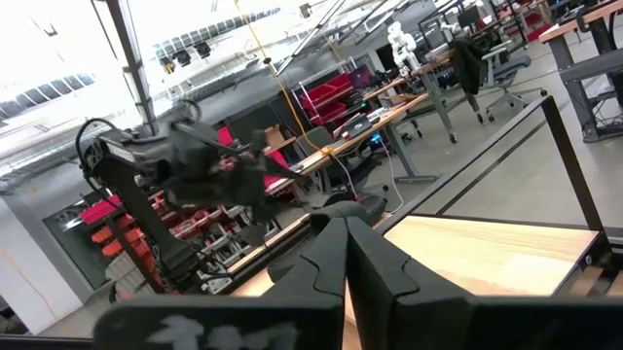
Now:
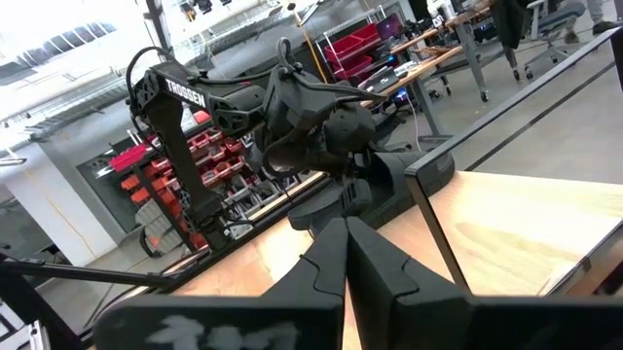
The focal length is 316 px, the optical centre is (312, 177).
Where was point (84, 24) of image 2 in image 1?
[61, 78]
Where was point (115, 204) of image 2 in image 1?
[83, 258]
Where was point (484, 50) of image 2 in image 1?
[448, 95]
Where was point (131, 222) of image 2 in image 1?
[101, 277]
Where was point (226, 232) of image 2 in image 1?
[204, 287]
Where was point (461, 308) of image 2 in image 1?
on the gripper
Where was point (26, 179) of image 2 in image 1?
out of view
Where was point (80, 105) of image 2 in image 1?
[51, 156]
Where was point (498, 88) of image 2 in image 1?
[465, 131]
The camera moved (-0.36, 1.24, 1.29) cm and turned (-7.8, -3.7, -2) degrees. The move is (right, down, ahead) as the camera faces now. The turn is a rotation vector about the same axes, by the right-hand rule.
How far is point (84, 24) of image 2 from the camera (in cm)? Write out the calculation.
In image 1: (61, 78)
Lens distortion: small
With the camera's turn undone = (61, 78) rotated by (7.8, 3.7, 2) degrees = (85, 26)
Parallax in y = 26 − 24 = 2 px, too small to triangulate
Depth ≈ 342.4 cm
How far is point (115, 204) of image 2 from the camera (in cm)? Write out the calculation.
In image 1: (83, 258)
Lens distortion: small
With the camera's turn undone = (83, 258) rotated by (7.8, 3.7, 2) degrees = (116, 204)
Parallax in x = 116 − 115 = 1 px, too small to triangulate
Depth ≈ 474.3 cm
